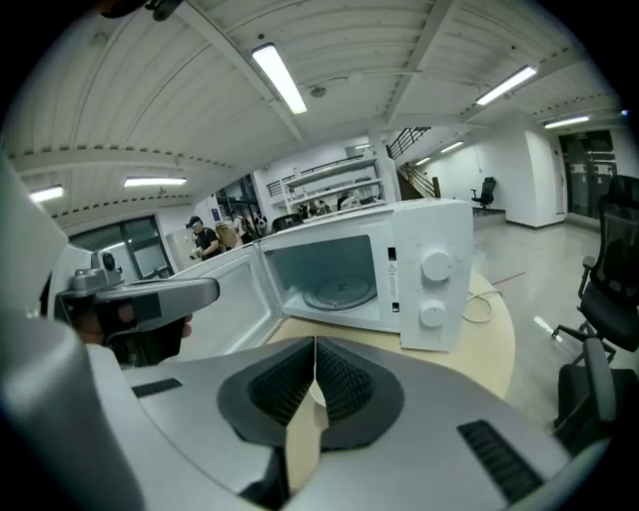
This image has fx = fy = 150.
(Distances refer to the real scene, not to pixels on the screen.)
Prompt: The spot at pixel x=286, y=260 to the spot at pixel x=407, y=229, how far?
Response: 0.372 metres

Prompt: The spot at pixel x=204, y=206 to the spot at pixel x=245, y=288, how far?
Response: 5.548 metres

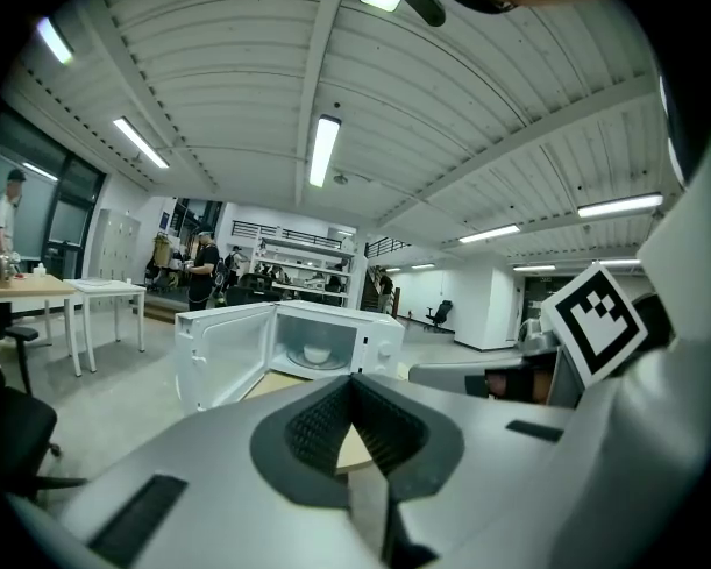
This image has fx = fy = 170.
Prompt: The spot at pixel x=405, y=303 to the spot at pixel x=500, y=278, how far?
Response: 2.984 metres

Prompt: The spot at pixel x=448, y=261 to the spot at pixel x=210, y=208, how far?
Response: 7.839 metres

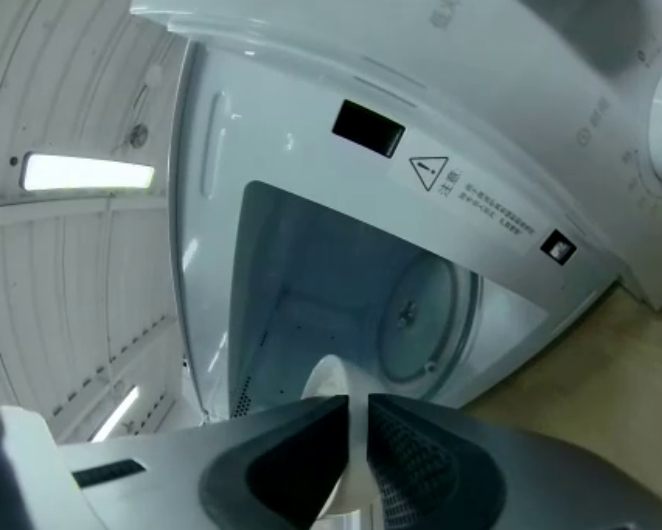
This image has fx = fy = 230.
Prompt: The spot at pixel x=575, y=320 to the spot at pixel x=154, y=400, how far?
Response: 5.015 metres

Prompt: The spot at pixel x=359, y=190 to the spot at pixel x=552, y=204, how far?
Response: 0.082 metres

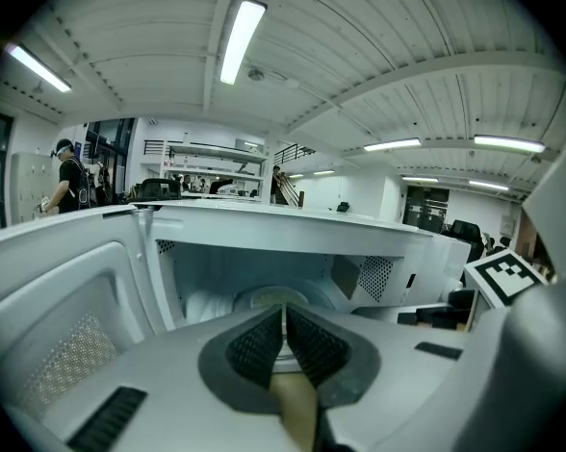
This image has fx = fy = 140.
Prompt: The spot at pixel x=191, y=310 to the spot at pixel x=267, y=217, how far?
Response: 0.223 metres

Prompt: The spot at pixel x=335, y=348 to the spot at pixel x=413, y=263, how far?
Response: 0.176 metres

